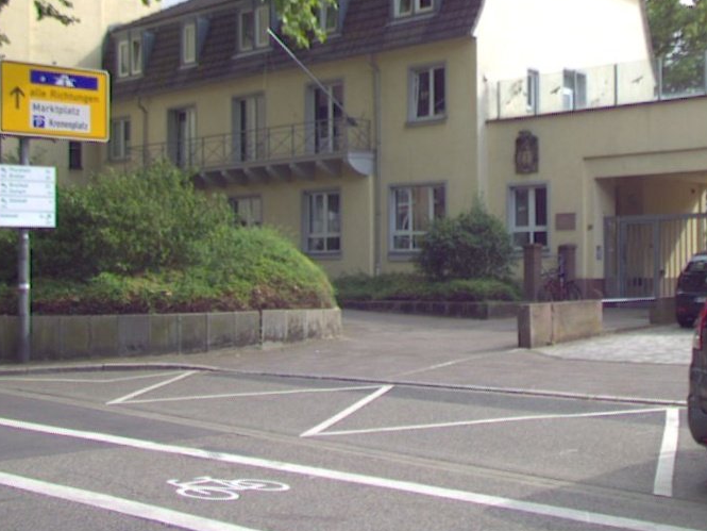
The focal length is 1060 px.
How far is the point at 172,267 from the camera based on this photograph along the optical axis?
20027 mm

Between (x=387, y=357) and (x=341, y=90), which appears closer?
(x=387, y=357)

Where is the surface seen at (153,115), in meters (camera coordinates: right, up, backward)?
(-7.12, 5.23, -38.38)

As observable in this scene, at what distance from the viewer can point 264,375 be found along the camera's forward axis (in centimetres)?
1691

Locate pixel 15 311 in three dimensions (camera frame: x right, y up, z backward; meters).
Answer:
(-5.85, -0.77, -18.75)

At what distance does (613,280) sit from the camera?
26.7 m

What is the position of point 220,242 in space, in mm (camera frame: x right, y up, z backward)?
(-2574, 440, -20834)

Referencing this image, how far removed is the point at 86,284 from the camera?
19.7 m

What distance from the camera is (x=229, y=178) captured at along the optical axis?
34.1 m

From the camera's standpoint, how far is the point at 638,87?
116ft

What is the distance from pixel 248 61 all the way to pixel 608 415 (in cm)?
2563

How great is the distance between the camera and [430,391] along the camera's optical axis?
46.5 feet

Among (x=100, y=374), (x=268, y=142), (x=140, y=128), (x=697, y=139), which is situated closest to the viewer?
(x=100, y=374)

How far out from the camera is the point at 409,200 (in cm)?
3029

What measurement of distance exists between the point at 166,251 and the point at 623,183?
1419 cm

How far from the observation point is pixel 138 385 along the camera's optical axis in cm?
1599

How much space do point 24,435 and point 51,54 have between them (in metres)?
30.8

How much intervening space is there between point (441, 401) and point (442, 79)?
2029cm

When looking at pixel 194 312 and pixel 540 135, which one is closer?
pixel 194 312

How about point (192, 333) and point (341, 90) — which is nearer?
point (192, 333)

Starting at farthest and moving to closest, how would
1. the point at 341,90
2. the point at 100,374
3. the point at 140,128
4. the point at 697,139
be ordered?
the point at 140,128 → the point at 341,90 → the point at 697,139 → the point at 100,374

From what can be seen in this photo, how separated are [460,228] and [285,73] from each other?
31.9 feet

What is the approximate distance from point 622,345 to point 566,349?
1.10 meters
